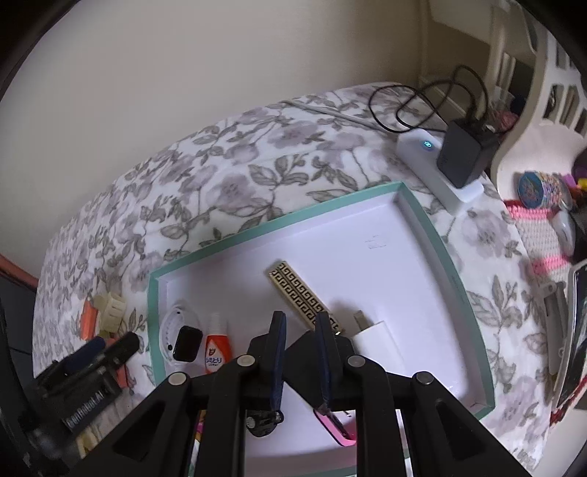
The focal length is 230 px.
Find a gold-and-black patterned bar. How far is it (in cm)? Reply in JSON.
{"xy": [303, 295], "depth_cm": 18.8}
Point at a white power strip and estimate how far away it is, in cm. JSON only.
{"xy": [429, 165], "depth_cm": 20.2}
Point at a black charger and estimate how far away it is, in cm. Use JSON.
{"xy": [464, 154], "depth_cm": 14.7}
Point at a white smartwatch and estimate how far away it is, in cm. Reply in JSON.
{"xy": [180, 332], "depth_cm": 18.0}
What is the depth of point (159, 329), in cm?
20.6
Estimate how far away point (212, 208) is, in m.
0.273
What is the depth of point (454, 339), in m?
0.157
